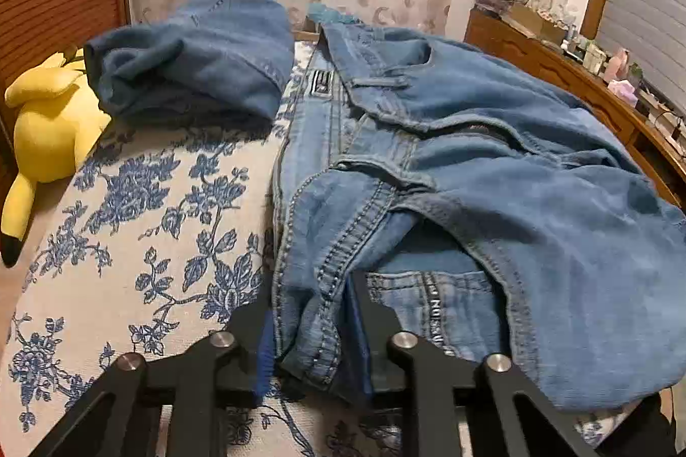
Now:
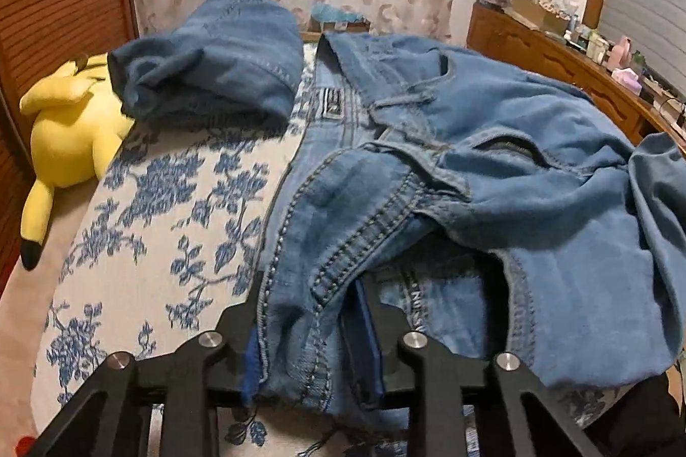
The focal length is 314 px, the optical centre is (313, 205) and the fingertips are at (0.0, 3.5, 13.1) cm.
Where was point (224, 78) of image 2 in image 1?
[205, 73]
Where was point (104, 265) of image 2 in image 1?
[68, 275]
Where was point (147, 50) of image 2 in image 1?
[127, 40]
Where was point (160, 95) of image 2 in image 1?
[137, 90]
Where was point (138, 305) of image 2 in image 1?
[101, 323]
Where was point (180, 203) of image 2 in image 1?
[150, 209]
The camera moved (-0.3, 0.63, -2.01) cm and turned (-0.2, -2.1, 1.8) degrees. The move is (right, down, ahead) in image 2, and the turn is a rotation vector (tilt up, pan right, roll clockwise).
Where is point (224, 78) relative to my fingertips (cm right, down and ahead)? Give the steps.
Same point in image 1: (205, 73)
Lens distortion: too large to triangulate
Estimated depth: about 21.0 cm
Right of the camera: about -6.5 cm
Down from the camera: about -9.3 cm
Offset = (right, down, depth) - fingertips = (-6.5, -9.3, 21.0) - (0.0, 3.5, 13.1) = (-6.5, -12.8, 7.9) cm
Would the fingertips close on that exact spot? no
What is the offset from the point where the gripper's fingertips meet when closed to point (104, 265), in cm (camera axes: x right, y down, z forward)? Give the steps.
Same point in image 1: (68, 275)
Lens distortion: too large to triangulate
Estimated depth: about 15.2 cm
Right of the camera: about -12.3 cm
Down from the camera: about 3.5 cm
Offset = (right, down, depth) - fingertips = (-12.3, 3.5, 15.2) - (0.0, 3.5, 13.1) = (-12.3, 0.0, 2.1) cm
Would the fingertips close on that exact spot? no
